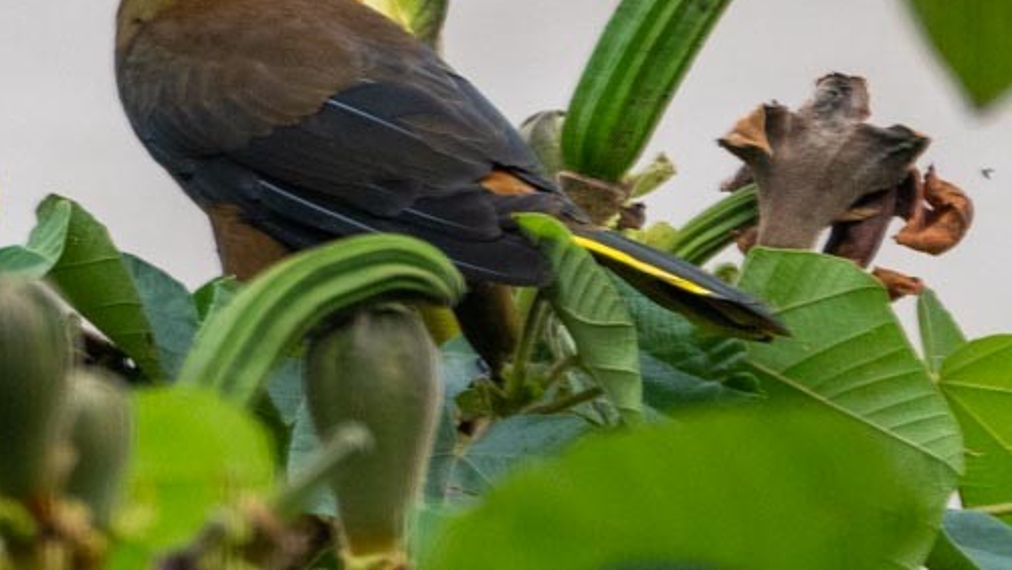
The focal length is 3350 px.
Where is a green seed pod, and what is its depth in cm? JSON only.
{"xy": [386, 405], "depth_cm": 108.8}
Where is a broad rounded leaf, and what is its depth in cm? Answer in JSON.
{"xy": [857, 366], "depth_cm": 157.0}
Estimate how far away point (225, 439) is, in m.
1.020
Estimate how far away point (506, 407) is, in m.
1.560
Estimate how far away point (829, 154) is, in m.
1.709
